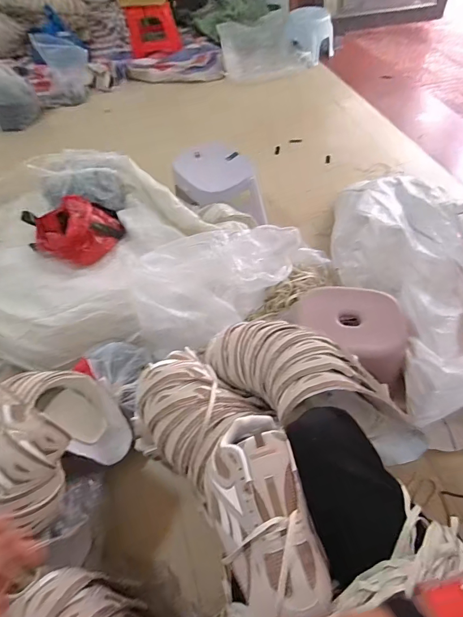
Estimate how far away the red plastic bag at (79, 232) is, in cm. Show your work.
Edge pixels: (37, 217), (113, 250)
True size ≈ 24.0 cm
Apparent size = sqrt((113 - 37)^2 + (250 - 217)^2) = 83 px
Focal length ≈ 340 px
Distance from the camera = focal length * true size / apparent size = 340 * 24.0 / 83 = 98.3 cm
